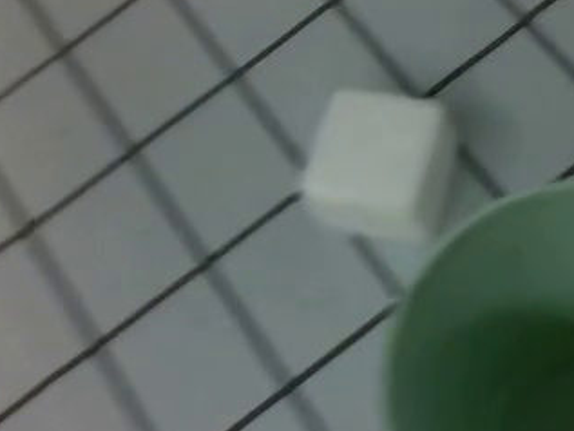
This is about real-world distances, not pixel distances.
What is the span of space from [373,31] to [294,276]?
0.085 m

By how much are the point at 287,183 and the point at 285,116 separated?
24mm

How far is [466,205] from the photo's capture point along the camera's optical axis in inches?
12.40

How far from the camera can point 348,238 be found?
316 mm

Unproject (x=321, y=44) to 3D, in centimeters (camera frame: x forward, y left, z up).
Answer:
(35.0, -1.1, 5.4)

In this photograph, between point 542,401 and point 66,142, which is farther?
point 66,142

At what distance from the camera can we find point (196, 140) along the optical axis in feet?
1.138

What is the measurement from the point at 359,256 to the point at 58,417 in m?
0.098

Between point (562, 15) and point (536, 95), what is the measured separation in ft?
0.092

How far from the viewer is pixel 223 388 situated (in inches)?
12.22

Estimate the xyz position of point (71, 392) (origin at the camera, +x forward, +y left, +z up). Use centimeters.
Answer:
(32.2, 6.2, -5.1)

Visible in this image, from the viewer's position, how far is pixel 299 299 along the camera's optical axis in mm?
313

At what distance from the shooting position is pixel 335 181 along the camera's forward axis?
303mm

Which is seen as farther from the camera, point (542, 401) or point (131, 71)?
point (131, 71)

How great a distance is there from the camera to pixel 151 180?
34.5 centimetres

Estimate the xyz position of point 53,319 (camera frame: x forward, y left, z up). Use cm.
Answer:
(33.3, 6.9, -3.1)

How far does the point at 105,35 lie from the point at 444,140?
0.126m

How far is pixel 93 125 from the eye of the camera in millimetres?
359

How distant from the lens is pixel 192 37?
1.194ft

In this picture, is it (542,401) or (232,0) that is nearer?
(542,401)
